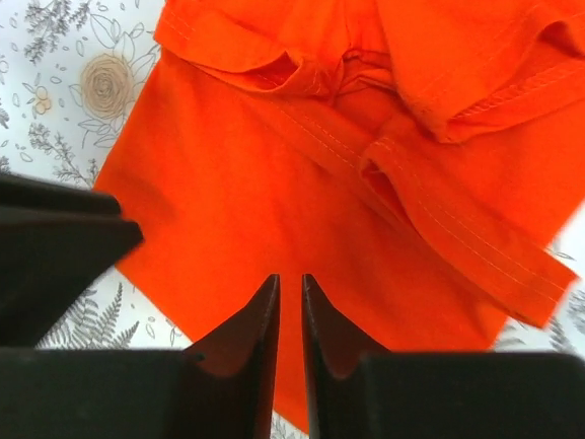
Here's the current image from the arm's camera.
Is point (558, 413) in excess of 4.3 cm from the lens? no
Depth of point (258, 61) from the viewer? 18 cm
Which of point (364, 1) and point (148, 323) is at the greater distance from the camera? point (148, 323)
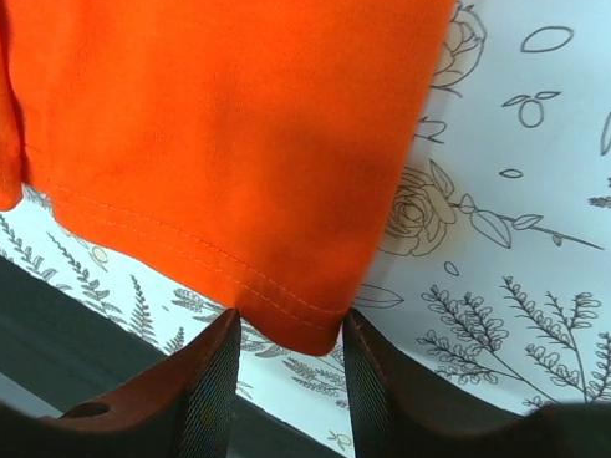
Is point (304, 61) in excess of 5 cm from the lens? yes
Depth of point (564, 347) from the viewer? 12 cm
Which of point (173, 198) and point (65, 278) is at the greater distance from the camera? point (65, 278)
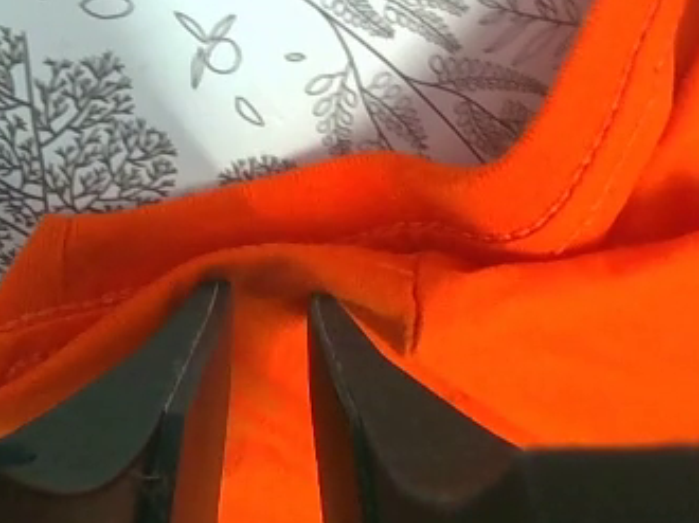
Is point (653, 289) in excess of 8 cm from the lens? yes
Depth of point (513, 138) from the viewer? 16 cm
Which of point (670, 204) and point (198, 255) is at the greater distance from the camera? point (670, 204)
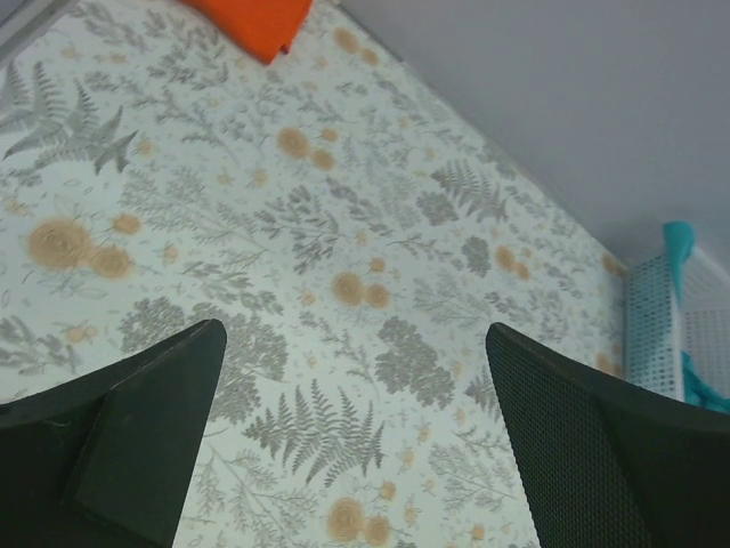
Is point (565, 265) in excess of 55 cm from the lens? yes
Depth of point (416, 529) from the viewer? 48 cm
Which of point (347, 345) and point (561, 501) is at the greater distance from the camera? point (347, 345)
